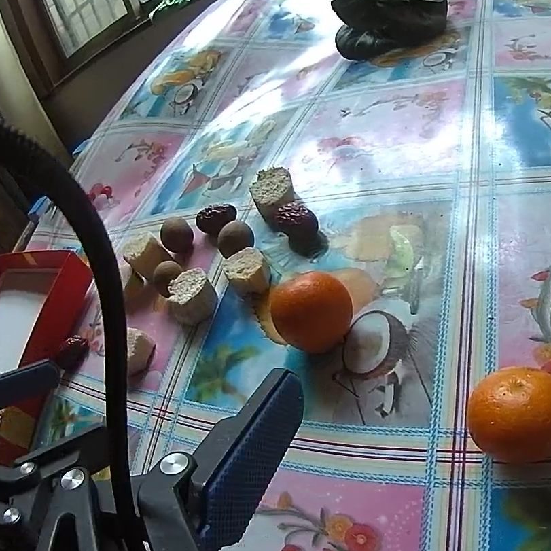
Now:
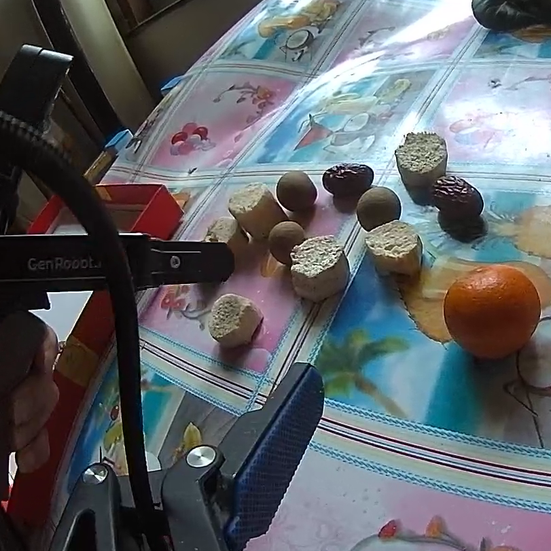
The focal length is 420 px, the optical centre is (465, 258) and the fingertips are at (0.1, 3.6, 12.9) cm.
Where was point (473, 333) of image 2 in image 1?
[291, 332]
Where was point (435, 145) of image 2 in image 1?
[282, 177]
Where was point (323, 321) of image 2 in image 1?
[198, 340]
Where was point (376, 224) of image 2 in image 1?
[231, 253]
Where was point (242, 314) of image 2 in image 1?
[136, 343]
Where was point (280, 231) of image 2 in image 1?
[161, 270]
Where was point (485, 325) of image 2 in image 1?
[296, 323]
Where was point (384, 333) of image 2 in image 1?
[242, 343]
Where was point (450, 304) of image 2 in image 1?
[272, 309]
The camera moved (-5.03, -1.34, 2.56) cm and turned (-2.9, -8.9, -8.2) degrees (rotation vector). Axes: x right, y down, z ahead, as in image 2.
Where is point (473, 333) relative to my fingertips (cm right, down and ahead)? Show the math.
Match in image 1: (291, 332)
Lens distortion: too large to triangulate
Depth by eye ≈ 14.1 cm
Right of the camera = (x − centre x) × depth ÷ focal length = (473 − 465) × 14.1 ÷ 420 = 0.3 cm
Down from the camera = (y − centre y) × depth ÷ focal length = (333 − 258) × 14.1 ÷ 420 = 2.5 cm
Offset = (right, down, depth) − fingertips = (0.3, 2.5, 14.1) − (0.1, 3.6, 12.9) = (0.2, -1.1, 1.2) cm
Would closing now pinch that exact spot? maybe
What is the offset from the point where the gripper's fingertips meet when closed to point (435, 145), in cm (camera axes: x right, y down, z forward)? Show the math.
Match in image 1: (282, 177)
Lens distortion: too large to triangulate
Depth by eye ≈ 22.6 cm
Right of the camera ≈ -1.6 cm
Down from the camera ≈ -6.3 cm
Offset = (right, down, depth) − fingertips = (-1.6, -6.3, 22.6) − (0.1, 3.6, 12.9) = (-1.7, -9.9, 9.7) cm
Would closing now pinch that exact spot? no
